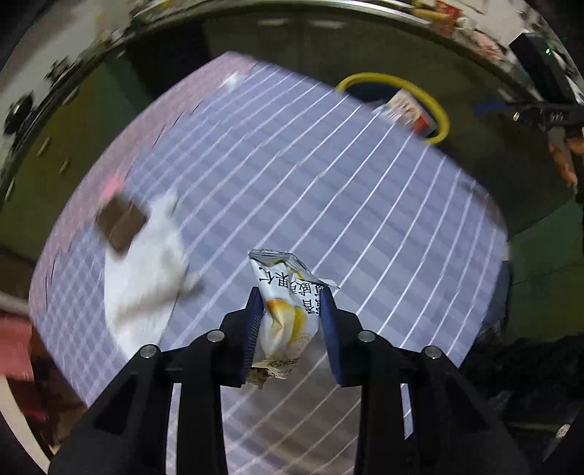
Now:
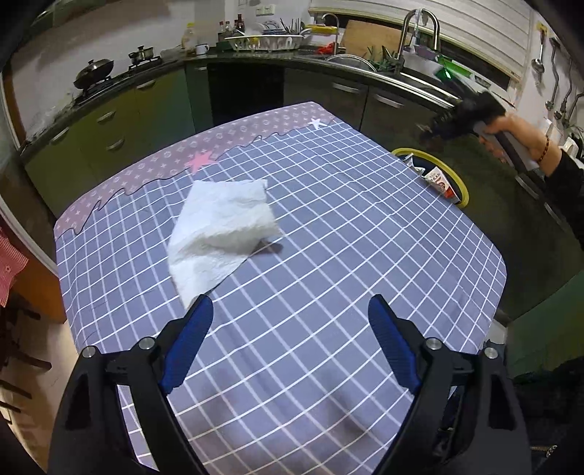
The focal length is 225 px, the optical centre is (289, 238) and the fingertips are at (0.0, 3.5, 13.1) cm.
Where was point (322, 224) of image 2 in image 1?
[248, 232]
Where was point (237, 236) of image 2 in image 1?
[149, 298]
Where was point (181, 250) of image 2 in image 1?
[114, 321]
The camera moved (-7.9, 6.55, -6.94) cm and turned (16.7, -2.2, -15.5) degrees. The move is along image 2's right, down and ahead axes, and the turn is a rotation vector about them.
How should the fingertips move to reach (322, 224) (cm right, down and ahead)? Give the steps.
Match in image 1: (248, 232)
Lens distortion: small
With the camera's turn undone = (248, 232) rotated by (-16.7, 2.2, 15.5) degrees = (250, 288)
Disparity in x = 250 - 322 = -72 px
Pixels from centre = 250 - 289 = -39 px
Depth = (focal length * move right - pixels from centre * move ahead) / disparity = (225 * (-7.9) - (-39) * (-6.94)) / (-72) = (-1777.5 - 270.66) / (-72) = -2048.16 / (-72) = 28.4 cm
Right of the camera = (x - centre x) * depth / focal length = (322 - 289) * 28.4 / 225 = 4.2 cm
Down from the camera = (y - centre y) * depth / focal length = (224 - 238) * 28.4 / 225 = -1.8 cm
From the fingertips = (right, down, depth) - fingertips = (4.2, -1.8, 28.4) - (0.0, 3.5, 13.1) = (4.2, -5.3, 15.3) cm
Is that point where the fingertips would close? no
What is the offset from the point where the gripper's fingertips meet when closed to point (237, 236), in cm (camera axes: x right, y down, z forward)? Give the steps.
Match in image 1: (149, 298)
Lens distortion: too large to triangulate
Estimated depth ~ 22.8 cm
Right of the camera ~ -5.4 cm
Down from the camera ~ -0.3 cm
From the fingertips = (right, down, depth) - fingertips = (-5.4, -0.3, 22.8) - (0.0, 3.5, 13.1) = (-5.4, -3.8, 9.7) cm
Is that point where the fingertips would close? no
